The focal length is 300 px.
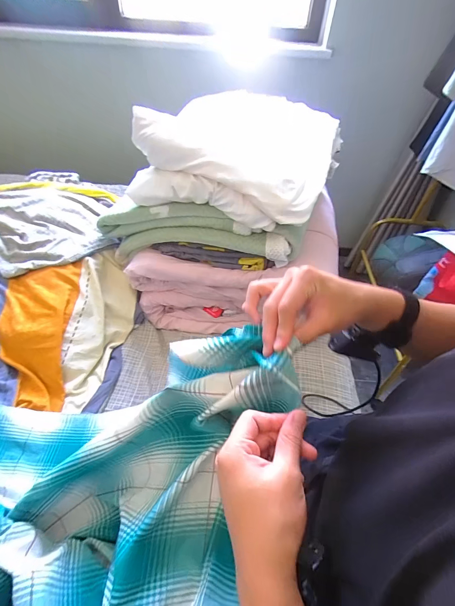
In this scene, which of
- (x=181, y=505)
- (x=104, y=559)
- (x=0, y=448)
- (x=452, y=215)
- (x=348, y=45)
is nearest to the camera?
(x=181, y=505)

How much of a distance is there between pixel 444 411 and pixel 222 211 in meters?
0.548

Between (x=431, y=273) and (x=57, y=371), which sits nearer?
(x=57, y=371)

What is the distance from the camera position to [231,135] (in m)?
0.907

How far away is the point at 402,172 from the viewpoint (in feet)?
3.717

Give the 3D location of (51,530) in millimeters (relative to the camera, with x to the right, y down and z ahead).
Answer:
(-281, 363, 484)

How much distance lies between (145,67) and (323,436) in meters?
1.221

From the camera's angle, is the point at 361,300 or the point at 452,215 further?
the point at 452,215

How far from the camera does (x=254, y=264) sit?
710mm

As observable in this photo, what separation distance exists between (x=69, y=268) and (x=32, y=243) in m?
0.119

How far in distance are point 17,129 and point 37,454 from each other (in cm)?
138.3

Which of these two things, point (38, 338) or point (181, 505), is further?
point (38, 338)

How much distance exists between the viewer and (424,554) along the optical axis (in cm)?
15.9

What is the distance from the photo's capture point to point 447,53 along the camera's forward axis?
80.6cm

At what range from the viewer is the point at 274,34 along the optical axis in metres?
0.839

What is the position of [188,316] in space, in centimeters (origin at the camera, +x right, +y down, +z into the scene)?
(-10.7, 3.6, 82.2)

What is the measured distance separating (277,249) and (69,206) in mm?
597

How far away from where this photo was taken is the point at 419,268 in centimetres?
99.8

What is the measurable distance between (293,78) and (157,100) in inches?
21.12

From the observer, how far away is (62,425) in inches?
24.92

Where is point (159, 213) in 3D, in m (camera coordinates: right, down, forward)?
(-0.159, -0.212, 0.713)

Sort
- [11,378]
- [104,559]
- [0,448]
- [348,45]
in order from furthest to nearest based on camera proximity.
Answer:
[348,45]
[11,378]
[0,448]
[104,559]

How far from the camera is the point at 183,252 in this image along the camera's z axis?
0.749 m
